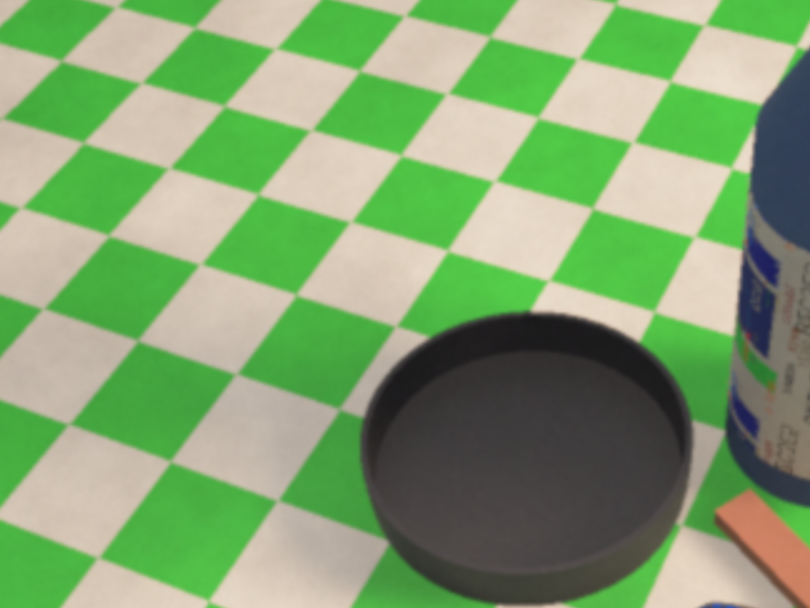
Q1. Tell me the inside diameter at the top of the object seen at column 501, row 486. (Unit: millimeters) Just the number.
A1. 100

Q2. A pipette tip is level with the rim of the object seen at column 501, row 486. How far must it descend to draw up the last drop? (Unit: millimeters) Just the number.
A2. 17

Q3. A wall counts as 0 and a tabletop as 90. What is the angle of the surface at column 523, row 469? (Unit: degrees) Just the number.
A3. 90

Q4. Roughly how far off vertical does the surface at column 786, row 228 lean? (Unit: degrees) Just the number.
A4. 0

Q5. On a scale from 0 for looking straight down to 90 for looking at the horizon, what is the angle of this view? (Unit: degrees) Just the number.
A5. 44

